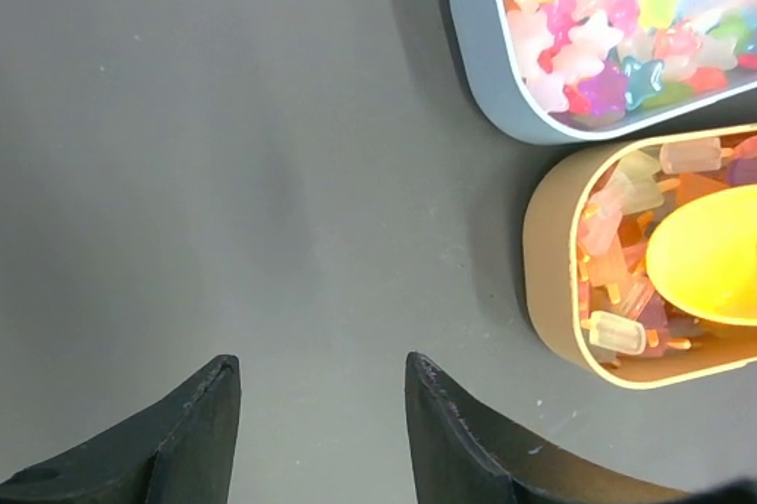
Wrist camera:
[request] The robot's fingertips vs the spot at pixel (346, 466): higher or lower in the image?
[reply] higher
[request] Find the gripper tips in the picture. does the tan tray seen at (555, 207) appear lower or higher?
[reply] higher
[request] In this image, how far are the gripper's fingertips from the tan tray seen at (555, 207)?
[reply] 5.3 inches
